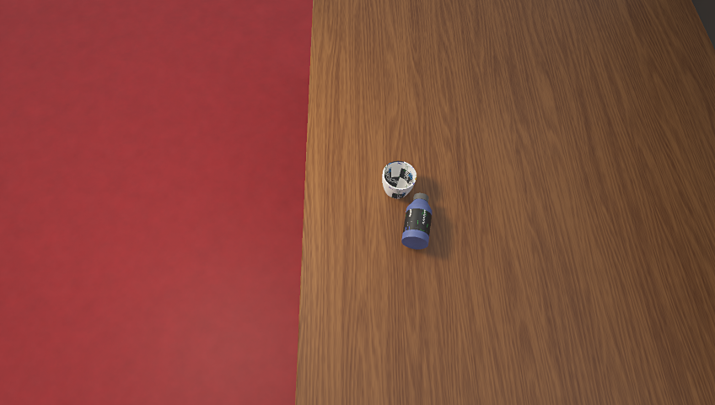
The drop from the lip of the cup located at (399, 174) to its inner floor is 4.5 cm.
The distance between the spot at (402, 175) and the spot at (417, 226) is 14.5 cm.
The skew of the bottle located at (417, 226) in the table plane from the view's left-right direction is 80 deg.
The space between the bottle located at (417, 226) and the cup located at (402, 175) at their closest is 1.2 cm.
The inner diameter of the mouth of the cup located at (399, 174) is 6.3 cm.
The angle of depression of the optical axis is 60 deg.
